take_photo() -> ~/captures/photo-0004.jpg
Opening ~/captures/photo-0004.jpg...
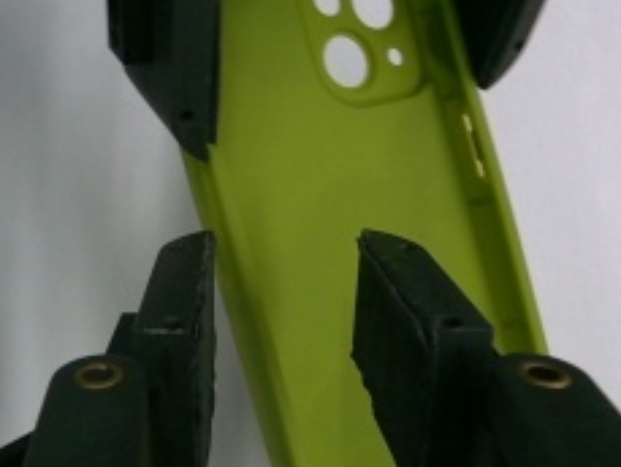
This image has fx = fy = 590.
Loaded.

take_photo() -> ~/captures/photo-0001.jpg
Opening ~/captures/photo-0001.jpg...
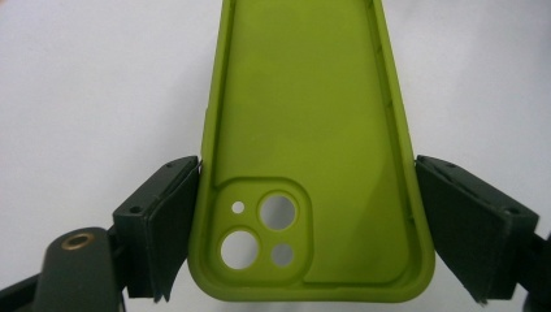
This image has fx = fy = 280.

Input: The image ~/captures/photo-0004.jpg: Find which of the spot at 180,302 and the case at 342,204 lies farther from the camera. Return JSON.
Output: {"value": "case at 342,204"}
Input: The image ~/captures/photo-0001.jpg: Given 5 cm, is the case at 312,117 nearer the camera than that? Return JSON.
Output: {"value": false}
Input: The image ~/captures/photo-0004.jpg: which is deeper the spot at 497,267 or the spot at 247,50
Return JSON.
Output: {"value": "spot at 497,267"}
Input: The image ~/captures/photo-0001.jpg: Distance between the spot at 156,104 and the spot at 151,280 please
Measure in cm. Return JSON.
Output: {"value_cm": 17.0}
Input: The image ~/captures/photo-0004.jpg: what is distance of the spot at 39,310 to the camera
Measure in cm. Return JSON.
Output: {"value_cm": 16.1}
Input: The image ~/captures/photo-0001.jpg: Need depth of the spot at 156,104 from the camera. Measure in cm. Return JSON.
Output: {"value_cm": 20.7}
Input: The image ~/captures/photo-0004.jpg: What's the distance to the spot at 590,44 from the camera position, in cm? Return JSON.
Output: {"value_cm": 42.3}
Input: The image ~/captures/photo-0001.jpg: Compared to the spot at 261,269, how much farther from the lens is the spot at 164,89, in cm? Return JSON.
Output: {"value_cm": 13.3}
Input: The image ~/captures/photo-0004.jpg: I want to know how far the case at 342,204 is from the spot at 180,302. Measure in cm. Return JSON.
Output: {"value_cm": 6.8}
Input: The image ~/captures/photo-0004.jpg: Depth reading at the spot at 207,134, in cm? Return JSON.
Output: {"value_cm": 10.7}
